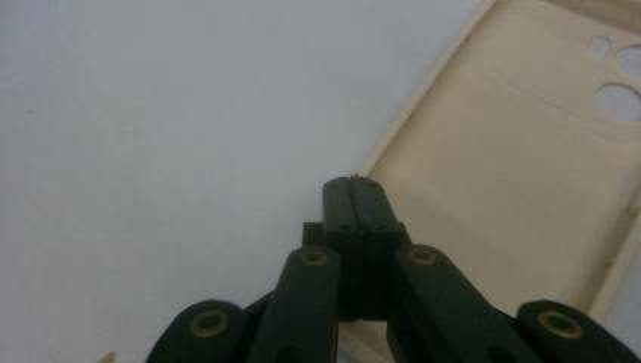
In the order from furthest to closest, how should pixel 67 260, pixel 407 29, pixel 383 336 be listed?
pixel 407 29, pixel 67 260, pixel 383 336

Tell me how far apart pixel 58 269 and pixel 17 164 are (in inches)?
2.16

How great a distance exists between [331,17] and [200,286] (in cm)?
12.7

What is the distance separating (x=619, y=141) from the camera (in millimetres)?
117

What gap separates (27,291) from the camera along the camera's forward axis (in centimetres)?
12.0

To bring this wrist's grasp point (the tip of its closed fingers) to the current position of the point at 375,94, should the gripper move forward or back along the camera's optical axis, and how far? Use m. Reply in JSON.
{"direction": "forward", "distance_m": 0.022}

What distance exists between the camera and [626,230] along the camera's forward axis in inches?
4.18

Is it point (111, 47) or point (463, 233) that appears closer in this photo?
point (463, 233)

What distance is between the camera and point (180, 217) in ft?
0.406

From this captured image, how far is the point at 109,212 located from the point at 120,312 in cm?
3.8

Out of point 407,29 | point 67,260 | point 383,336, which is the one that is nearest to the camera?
point 383,336

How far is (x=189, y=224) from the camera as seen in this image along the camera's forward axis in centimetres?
12.3

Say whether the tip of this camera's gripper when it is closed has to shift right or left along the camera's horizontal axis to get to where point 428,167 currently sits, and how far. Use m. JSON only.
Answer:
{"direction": "right", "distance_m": 0.025}

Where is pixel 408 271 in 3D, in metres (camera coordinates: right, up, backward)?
(0.018, -0.018, -0.066)

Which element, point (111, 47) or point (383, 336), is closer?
point (383, 336)

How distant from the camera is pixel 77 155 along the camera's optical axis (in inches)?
5.45

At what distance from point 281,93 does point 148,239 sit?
7.8cm

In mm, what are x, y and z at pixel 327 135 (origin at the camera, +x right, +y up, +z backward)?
(3, 18, -130)

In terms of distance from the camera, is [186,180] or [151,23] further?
[151,23]

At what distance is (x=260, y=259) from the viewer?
115 mm

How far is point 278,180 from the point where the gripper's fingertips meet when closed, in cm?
2.8

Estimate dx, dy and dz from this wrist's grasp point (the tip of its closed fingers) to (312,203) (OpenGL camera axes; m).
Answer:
(-0.012, -0.002, -0.008)

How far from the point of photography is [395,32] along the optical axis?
144 millimetres

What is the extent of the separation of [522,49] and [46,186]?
0.204 m

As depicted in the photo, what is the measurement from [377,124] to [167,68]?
0.099 meters

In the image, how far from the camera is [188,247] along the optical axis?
0.119 meters

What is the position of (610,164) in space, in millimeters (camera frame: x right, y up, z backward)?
(102, 6, -114)
